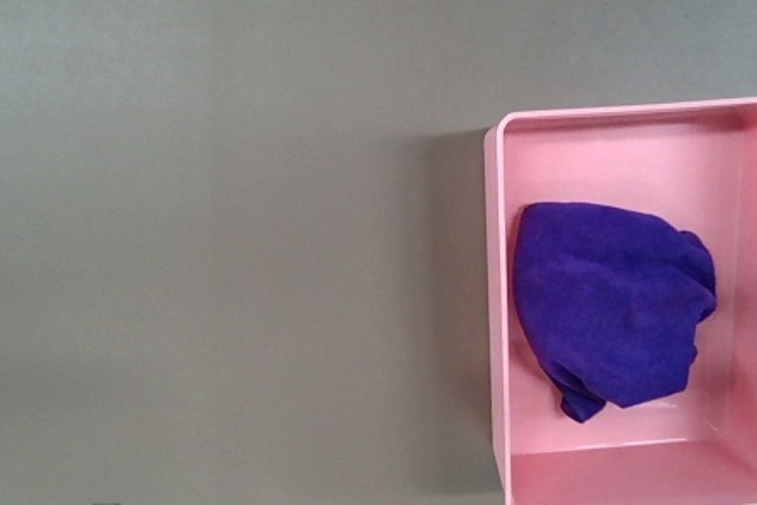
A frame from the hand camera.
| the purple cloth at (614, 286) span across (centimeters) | 16.6 |
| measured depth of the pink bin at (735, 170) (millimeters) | 565 |
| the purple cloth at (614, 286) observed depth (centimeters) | 55.6 |
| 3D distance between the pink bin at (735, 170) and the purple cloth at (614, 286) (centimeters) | 14.8 |
